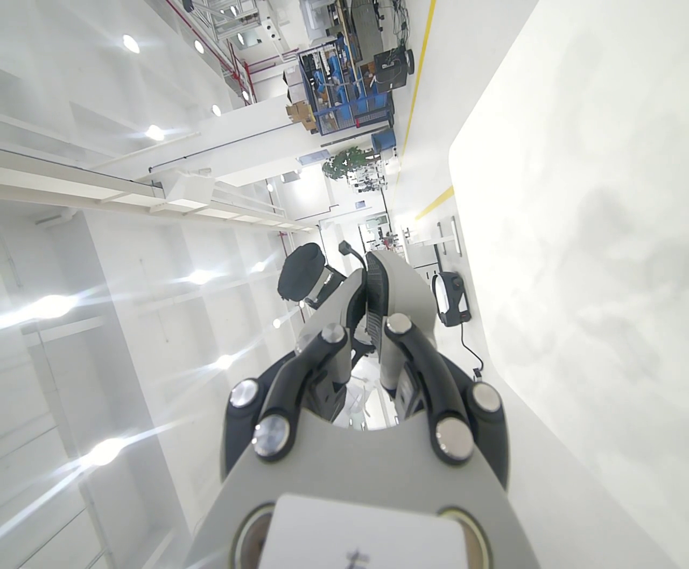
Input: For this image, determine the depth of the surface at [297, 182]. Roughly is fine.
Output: 745 centimeters
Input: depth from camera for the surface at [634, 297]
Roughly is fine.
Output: 22 centimeters
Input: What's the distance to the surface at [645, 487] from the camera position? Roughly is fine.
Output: 24 centimeters
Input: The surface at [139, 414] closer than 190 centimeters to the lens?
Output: No
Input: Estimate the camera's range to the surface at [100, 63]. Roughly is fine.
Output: 379 centimeters
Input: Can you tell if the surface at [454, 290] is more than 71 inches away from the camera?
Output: Yes
